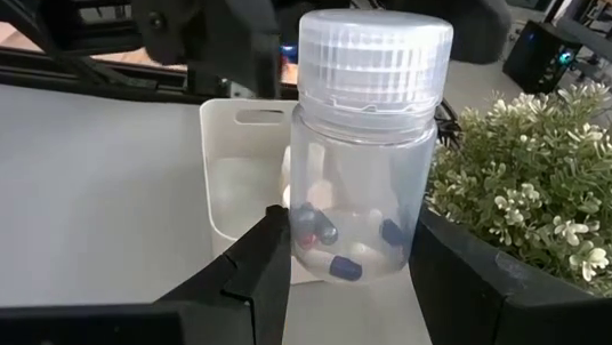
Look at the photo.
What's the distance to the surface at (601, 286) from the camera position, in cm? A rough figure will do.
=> approx. 23 cm
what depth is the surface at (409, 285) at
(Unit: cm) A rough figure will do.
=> approx. 36 cm
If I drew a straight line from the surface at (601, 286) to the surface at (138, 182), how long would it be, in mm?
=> approx. 408 mm
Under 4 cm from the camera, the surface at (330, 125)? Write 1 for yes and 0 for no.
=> 0
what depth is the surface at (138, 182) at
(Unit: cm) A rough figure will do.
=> approx. 40 cm
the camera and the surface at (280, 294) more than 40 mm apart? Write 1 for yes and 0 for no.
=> 1
